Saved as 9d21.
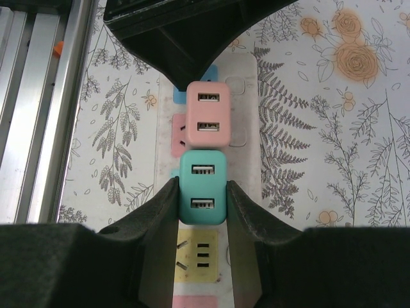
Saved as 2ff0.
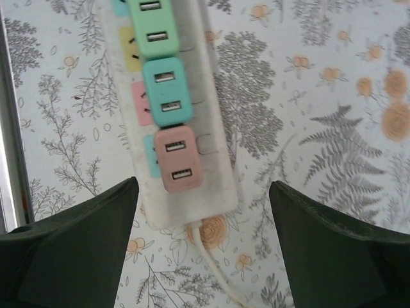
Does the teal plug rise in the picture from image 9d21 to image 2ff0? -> yes
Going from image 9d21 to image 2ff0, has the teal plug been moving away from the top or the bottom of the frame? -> the bottom
